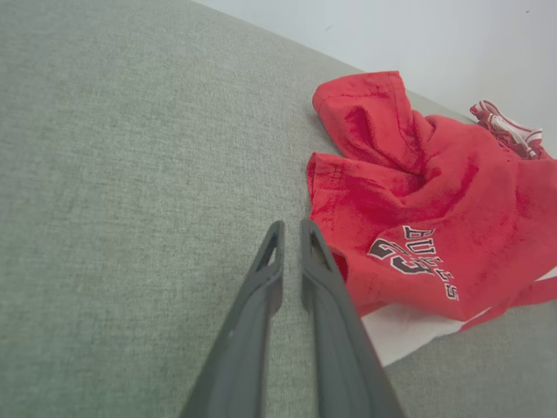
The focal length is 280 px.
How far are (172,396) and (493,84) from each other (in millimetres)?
917

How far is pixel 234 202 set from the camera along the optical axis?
161mm

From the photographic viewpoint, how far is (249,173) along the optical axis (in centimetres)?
17.8

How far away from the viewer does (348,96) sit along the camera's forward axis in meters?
0.220

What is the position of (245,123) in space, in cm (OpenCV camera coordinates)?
(-2.3, -6.1, 20.5)

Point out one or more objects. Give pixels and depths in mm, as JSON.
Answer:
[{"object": "garment", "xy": [438, 202], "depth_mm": 183}]

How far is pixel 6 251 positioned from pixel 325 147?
0.198 m

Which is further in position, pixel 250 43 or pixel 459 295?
pixel 250 43

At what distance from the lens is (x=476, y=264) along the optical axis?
0.604 feet

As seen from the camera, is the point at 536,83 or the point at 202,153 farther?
the point at 536,83

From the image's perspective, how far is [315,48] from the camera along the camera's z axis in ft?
1.895

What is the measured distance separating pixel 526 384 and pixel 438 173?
0.170 m

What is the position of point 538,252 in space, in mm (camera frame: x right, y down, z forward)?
(178, 30, 179)

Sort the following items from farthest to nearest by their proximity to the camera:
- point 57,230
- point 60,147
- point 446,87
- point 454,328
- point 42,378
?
1. point 446,87
2. point 454,328
3. point 60,147
4. point 57,230
5. point 42,378

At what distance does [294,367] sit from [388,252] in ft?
0.273

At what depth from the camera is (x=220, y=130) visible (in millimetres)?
191

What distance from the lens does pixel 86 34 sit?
0.661ft

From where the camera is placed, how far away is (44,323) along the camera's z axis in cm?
10.2
